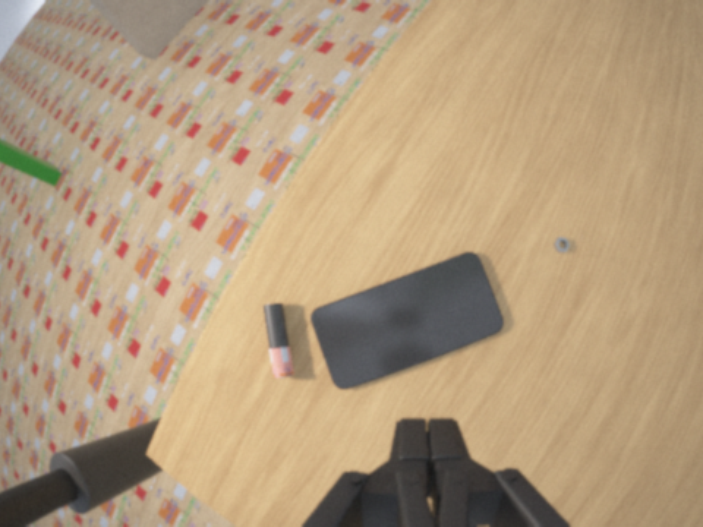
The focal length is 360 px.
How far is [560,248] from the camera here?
0.965ft

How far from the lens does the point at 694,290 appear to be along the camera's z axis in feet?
0.879

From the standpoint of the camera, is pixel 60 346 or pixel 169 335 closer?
pixel 169 335

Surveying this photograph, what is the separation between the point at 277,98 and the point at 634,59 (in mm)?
1320

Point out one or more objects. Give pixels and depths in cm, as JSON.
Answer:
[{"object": "battery", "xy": [279, 340], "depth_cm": 30.8}, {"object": "nut", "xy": [564, 242], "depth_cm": 29.7}, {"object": "phone", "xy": [406, 321], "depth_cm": 30.4}]

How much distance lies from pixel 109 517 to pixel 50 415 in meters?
0.600

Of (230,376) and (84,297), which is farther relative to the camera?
(84,297)

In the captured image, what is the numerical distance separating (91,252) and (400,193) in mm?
1671

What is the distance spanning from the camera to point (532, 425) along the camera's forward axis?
28.1 cm

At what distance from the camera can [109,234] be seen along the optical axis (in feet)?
4.629

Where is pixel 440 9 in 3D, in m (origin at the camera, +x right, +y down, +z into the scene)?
(0.100, -0.310, 0.359)

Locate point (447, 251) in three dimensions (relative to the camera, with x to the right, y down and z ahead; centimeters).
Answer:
(8.5, -1.1, 31.6)

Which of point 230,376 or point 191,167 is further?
point 191,167

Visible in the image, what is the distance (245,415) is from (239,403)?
0.013m

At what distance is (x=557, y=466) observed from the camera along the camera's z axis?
0.269 meters

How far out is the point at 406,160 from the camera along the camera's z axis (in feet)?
1.096

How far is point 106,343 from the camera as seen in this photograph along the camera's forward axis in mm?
1337

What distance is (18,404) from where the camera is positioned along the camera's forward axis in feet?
4.584
